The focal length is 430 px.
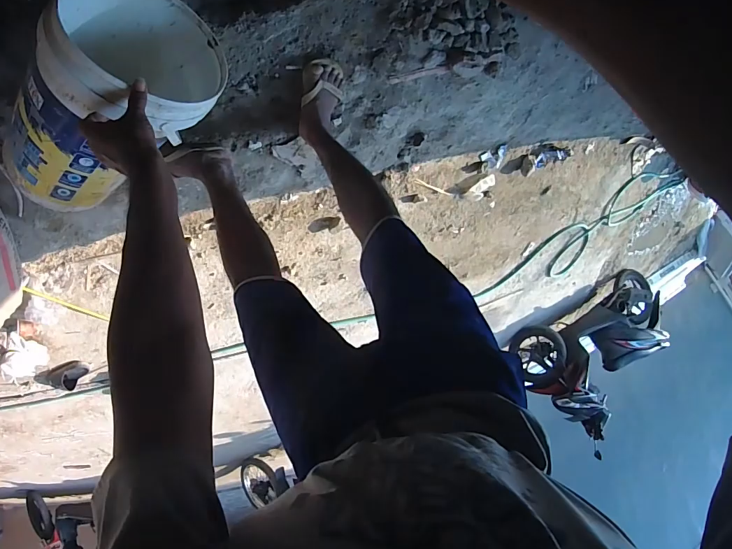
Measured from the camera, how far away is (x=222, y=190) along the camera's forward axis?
88.8 cm

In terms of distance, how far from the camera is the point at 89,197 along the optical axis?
0.65m

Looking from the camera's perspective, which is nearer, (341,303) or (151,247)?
(151,247)

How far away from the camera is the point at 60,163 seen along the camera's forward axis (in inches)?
20.98

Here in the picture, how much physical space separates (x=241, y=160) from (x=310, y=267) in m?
0.71

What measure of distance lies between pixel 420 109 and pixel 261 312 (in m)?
0.76

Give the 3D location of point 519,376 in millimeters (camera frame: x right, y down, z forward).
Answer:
(242, 151, 617)

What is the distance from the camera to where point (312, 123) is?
96.4cm

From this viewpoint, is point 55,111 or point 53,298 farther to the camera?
point 53,298

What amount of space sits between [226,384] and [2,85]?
2.02 metres

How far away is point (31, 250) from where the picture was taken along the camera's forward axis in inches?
38.38

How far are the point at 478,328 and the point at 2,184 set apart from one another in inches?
44.26

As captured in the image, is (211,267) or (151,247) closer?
(151,247)

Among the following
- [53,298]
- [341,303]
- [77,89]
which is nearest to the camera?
[77,89]

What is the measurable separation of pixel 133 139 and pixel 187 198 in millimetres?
764

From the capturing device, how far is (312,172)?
3.996 ft

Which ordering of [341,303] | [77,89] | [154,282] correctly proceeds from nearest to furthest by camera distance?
[154,282]
[77,89]
[341,303]

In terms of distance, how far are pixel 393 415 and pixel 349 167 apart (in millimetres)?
549

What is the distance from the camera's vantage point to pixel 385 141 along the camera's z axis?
3.987 feet

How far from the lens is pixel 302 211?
57.91 inches

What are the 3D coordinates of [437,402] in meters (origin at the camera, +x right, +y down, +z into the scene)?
(0.105, 0.173, 0.574)

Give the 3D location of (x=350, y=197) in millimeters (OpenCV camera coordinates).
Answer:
(-30, -163, 908)

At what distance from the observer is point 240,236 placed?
86.1 cm
